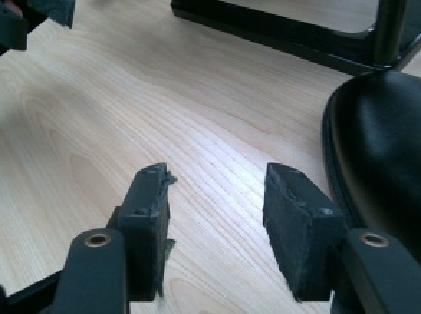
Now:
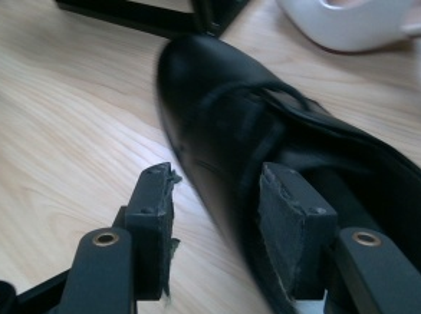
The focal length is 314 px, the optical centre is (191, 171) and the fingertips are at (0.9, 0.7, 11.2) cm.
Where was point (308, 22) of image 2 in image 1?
out of view
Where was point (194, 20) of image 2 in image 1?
[373, 52]
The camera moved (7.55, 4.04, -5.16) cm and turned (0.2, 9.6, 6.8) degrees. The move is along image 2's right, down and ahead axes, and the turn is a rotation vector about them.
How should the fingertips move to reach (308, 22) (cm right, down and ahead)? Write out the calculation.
In image 1: out of view, so can't triangulate
Depth by eye ≈ 25.7 cm
Right of the camera ≈ 9.6 cm
Down from the camera ≈ -12.4 cm
Offset = (right, down, depth) - fingertips = (9.6, -12.4, 25.7) - (0.9, 0.7, 11.2) = (8.7, -13.1, 14.5) cm
Would the fingertips close on that exact spot? no
